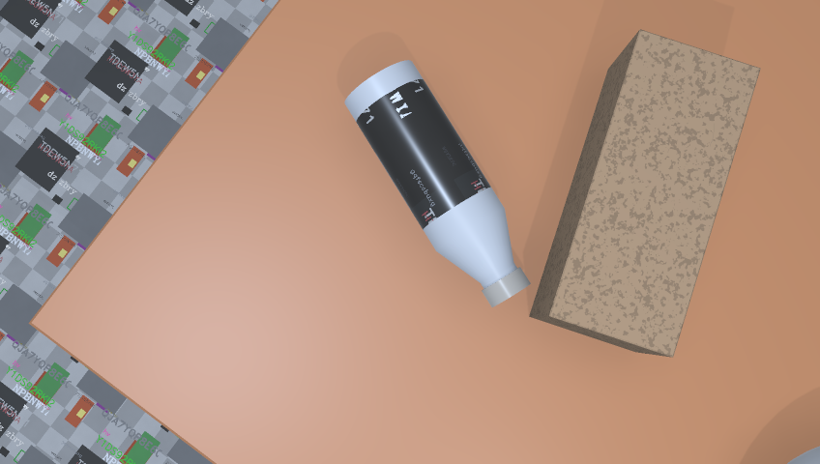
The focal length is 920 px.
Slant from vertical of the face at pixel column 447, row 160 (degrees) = 72
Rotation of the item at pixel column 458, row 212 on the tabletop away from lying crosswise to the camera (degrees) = 58
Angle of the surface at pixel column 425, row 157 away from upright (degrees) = 85
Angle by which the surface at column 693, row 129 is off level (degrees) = 0
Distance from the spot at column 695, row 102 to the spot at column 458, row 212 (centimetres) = 15.8
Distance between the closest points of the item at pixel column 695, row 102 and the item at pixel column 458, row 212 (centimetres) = 0.9
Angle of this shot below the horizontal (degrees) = 85
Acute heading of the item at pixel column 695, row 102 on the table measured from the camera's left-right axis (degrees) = 72
